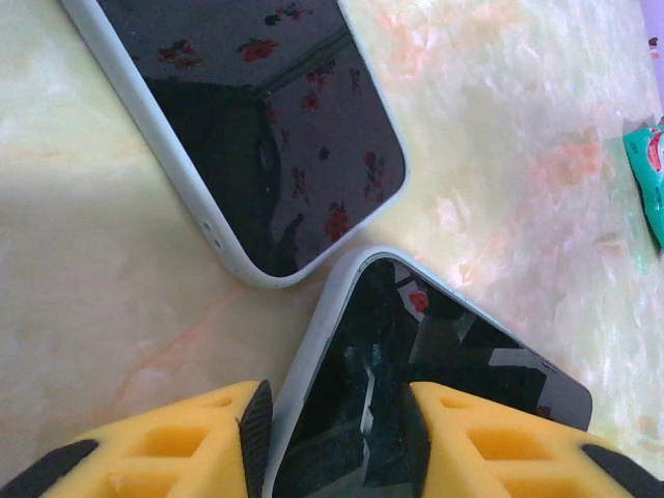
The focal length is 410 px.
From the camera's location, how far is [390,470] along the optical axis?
0.112 meters

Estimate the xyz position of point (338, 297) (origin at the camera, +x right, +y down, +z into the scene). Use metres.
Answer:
(0.002, 0.012, 0.103)

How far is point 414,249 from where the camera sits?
5.88 inches

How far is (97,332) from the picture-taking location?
8.1 cm

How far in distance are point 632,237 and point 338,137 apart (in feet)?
1.108

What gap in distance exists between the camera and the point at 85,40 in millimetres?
87

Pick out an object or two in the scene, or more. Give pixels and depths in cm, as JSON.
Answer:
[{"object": "table", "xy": [498, 156], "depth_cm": 20.2}, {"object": "phone case", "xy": [313, 354], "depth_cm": 9.8}]

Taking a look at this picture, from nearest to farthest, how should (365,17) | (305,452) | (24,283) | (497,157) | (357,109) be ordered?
1. (24,283)
2. (305,452)
3. (357,109)
4. (365,17)
5. (497,157)

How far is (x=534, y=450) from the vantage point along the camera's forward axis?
0.063 m

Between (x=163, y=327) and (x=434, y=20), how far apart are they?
0.564 ft

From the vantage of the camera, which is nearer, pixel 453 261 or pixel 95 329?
pixel 95 329

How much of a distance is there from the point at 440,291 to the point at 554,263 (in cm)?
13.9

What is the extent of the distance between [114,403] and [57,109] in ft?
0.198

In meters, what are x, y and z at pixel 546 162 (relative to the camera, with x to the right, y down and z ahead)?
(0.128, -0.052, 0.242)

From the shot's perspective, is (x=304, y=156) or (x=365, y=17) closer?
(x=304, y=156)

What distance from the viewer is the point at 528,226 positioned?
21.4 cm

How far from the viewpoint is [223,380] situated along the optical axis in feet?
0.317

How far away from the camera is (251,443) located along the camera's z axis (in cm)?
7.7
